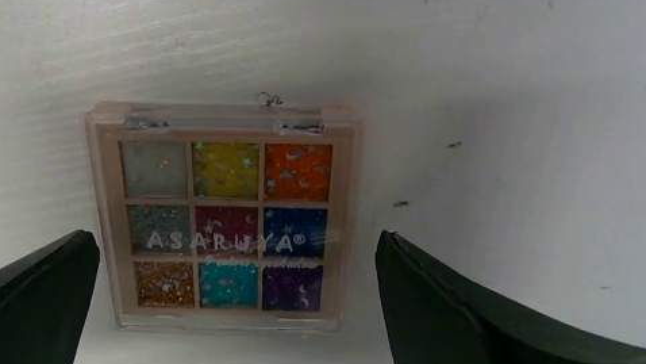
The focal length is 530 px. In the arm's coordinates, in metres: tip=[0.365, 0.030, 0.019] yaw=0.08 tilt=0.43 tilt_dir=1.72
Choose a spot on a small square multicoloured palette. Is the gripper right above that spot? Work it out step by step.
Small square multicoloured palette: pixel (225, 215)
Where the gripper would land: (236, 240)
Gap right in the picture ≈ -0.003 m
Gap up in the picture ≈ 0.008 m
Picture right, in the arm's axes = (cos(yaw), sin(yaw)) = (cos(0.08), sin(0.08)) = (0.997, 0.080)
Picture up, in the arm's axes = (-sin(yaw), cos(yaw)) = (-0.080, 0.997)
Move = gap right * picture right + gap up * picture up = -0.003 * (0.997, 0.080) + 0.008 * (-0.080, 0.997) = (-0.004, 0.008) m
Goal = tip + move = (0.365, 0.030) + (-0.004, 0.008) = (0.361, 0.038) m
Length of the move = sqrt((-0.004)^2 + 0.008^2) = 0.009 m
Lined up (within 0.02 m)? 0.009 < 0.02, so yes
